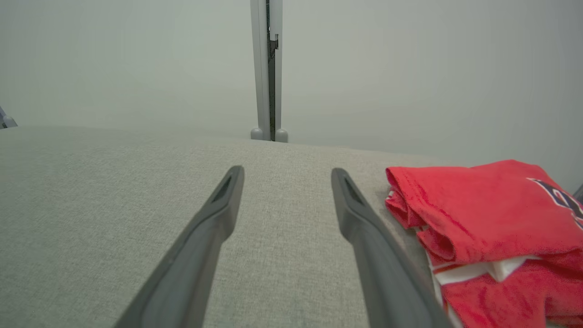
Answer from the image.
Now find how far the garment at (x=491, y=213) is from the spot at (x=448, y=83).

50.3 centimeters

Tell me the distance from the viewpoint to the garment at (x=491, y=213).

17.5 centimeters

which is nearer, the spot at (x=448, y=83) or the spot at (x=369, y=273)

the spot at (x=369, y=273)

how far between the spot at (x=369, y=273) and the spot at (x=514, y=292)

15.9 centimeters

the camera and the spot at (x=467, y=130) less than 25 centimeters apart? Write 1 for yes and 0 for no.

0

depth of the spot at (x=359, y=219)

7.9 centimeters

